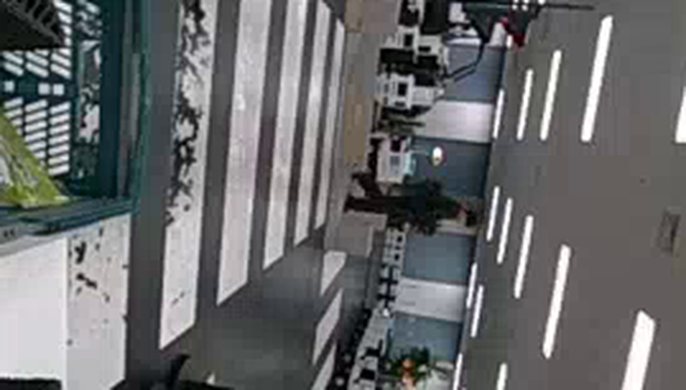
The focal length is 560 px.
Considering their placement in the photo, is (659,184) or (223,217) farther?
(659,184)

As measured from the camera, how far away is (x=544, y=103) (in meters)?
8.649

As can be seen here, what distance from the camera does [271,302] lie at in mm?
4565

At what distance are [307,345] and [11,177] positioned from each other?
6.262m

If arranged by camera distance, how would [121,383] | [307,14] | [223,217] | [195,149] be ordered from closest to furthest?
[121,383]
[195,149]
[223,217]
[307,14]

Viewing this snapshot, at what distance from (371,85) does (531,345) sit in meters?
3.844

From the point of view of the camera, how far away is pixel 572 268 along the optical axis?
5955mm

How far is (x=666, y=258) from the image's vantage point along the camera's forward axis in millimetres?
3814

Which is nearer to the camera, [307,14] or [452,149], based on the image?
[307,14]

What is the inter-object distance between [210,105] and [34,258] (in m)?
2.350

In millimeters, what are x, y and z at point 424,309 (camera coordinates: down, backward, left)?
(2894, -14156, -1990)

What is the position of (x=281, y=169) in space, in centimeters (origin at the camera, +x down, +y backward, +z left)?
(-20.0, -436.1, 49.6)

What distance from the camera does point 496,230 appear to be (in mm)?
11832

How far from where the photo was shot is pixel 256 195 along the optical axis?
12.441 feet

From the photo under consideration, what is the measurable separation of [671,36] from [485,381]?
7007mm

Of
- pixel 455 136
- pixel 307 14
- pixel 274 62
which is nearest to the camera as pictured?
pixel 274 62

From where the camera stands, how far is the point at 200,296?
2998 mm

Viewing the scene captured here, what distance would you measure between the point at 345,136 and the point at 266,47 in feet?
11.252

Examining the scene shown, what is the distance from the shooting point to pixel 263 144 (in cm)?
382.0

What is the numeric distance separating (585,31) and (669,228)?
3.855 metres

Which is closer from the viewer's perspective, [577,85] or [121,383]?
[121,383]

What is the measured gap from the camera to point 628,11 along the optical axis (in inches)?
214.01

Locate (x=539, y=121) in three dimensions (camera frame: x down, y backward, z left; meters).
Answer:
(-1.121, -8.903, -2.945)
